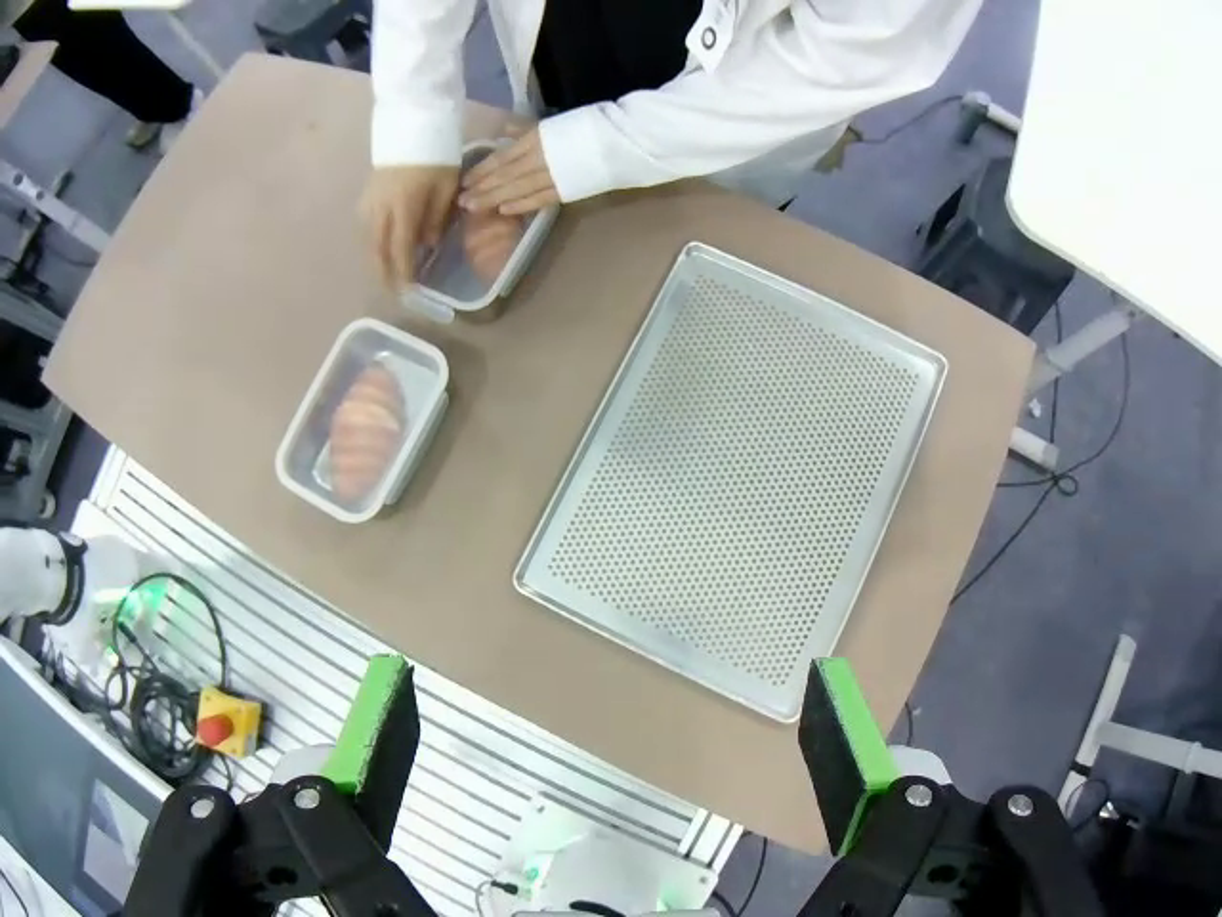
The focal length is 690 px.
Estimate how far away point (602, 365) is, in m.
0.703
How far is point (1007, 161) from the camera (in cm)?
121.3
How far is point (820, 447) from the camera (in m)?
0.670
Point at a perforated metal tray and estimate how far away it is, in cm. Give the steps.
Location: (736, 469)
Edges: (598, 408), (876, 547)
Size in the image = √((876 - 598)² + (547 - 408)²) = 311 px
Actual size ≈ 31.0 cm
Depth = focal length · actual size / size in the image = 690 · 31.0 / 311 = 68.8 cm
